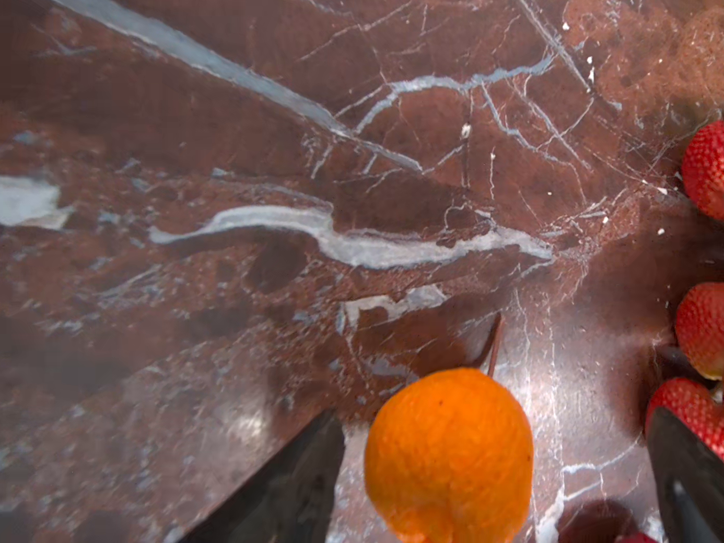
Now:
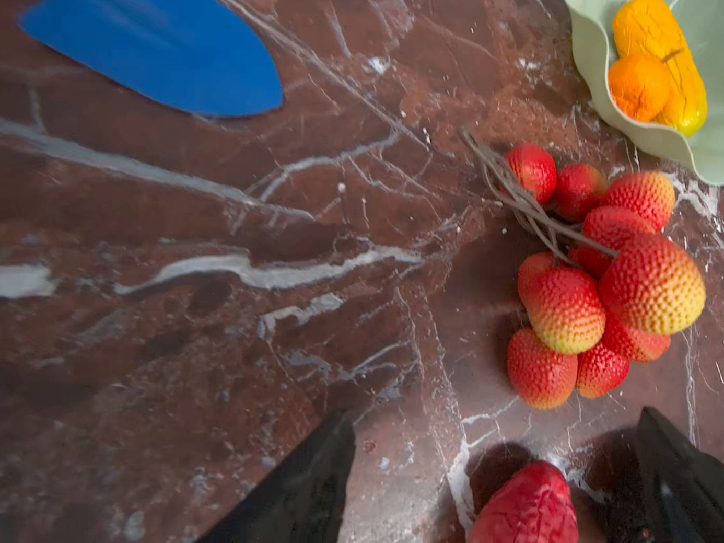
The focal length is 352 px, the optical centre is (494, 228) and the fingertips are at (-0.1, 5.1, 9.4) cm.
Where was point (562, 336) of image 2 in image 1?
out of view
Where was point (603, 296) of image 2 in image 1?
out of view
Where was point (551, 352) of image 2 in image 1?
out of view
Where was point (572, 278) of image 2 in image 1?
out of view
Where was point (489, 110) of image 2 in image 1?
[680, 42]
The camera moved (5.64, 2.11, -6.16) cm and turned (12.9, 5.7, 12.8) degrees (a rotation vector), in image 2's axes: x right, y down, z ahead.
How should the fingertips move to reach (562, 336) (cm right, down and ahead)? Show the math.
In image 1: out of view, so can't triangulate
Depth ≈ 15.3 cm
Right of the camera ≈ 3.0 cm
Down from the camera ≈ 4.4 cm
Offset = (right, down, depth) - fingertips = (3.0, 4.4, 15.3) - (-0.1, 5.1, 9.4) = (3.1, -0.7, 5.9) cm
Between the fingers? no
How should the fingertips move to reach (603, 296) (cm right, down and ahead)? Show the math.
In image 1: out of view, so can't triangulate
Depth ≈ 15.5 cm
Right of the camera ≈ 4.8 cm
Down from the camera ≈ 2.8 cm
Offset = (right, down, depth) - fingertips = (4.8, 2.8, 15.5) - (-0.1, 5.1, 9.4) = (4.9, -2.3, 6.1) cm
Between the fingers? no
